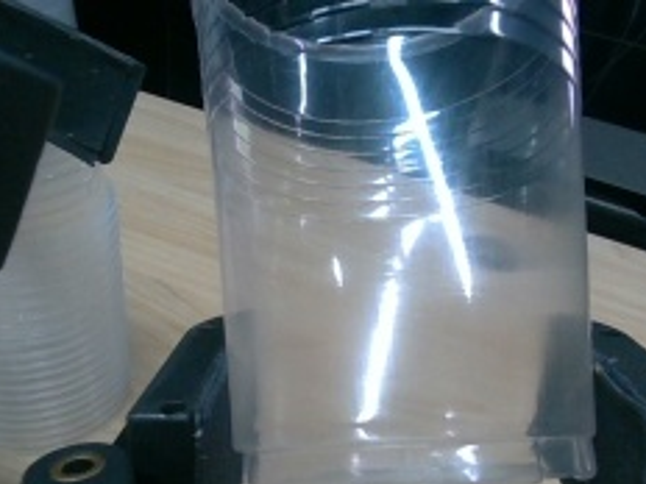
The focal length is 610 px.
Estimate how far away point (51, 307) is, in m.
0.204
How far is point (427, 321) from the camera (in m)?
0.073
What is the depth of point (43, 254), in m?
0.191
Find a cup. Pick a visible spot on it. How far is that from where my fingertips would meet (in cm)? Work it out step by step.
Where the fingertips would meet: at (386, 368), depth ≈ 11.2 cm
Cup: at (394, 107), depth ≈ 7.1 cm
Ahead = object depth − fingertip depth = 7.1 − 11.2 = -4.1 cm
Right of the fingertips ≈ -0.2 cm
Down from the fingertips ≈ -3.3 cm
Total distance = √(ahead² + right² + down²) = √((-4.1)² + (-0.2)² + (-3.3)²) = 5.3 cm
